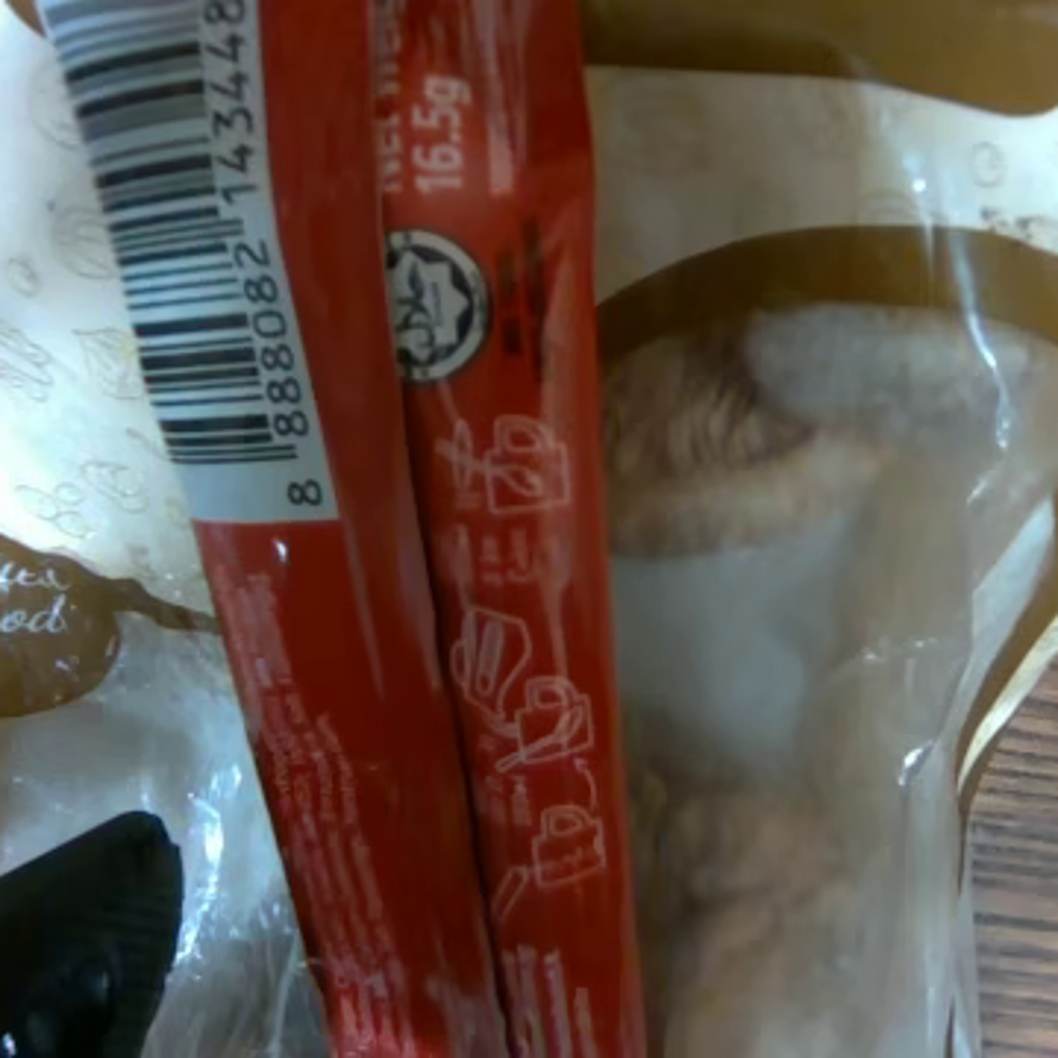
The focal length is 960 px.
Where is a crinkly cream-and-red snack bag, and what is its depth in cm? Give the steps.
Location: (480, 107)
Edges: (427, 532), (600, 522)
Size in pixels = sqrt((600 - 427)^2 + (532 - 522)^2) = 173 px
Actual size ≈ 1.0 cm
Distance from the camera = focal length * actual size / size in pixels = 960 * 1.0 / 173 = 5.5 cm
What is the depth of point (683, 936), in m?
0.078
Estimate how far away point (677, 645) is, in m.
0.073
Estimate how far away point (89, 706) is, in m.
0.091
